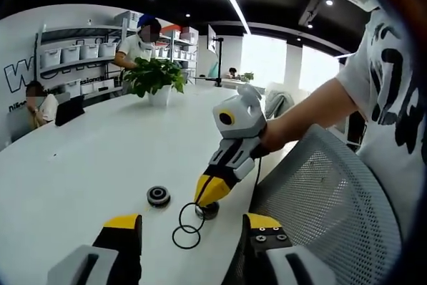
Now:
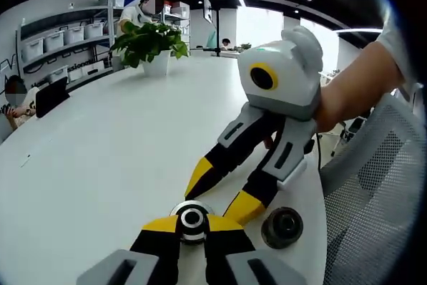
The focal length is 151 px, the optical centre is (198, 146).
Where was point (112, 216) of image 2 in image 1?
[119, 192]
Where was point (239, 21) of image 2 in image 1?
[245, 49]
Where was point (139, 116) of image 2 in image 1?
[141, 139]
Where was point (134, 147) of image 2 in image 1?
[136, 159]
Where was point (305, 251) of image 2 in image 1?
[223, 226]
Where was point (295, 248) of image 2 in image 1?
[215, 222]
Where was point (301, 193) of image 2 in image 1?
[231, 194]
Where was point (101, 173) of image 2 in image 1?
[114, 171]
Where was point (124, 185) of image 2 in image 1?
[127, 178]
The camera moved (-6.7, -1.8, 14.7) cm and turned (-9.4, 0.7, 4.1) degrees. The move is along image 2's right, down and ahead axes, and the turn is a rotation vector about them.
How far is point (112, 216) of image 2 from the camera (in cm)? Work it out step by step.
In image 1: (119, 192)
Lens distortion: too large to triangulate
Estimated depth ≈ 13.7 cm
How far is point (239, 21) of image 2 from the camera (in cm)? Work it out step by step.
In image 1: (245, 49)
Lens distortion: too large to triangulate
Estimated depth ≈ 370.8 cm
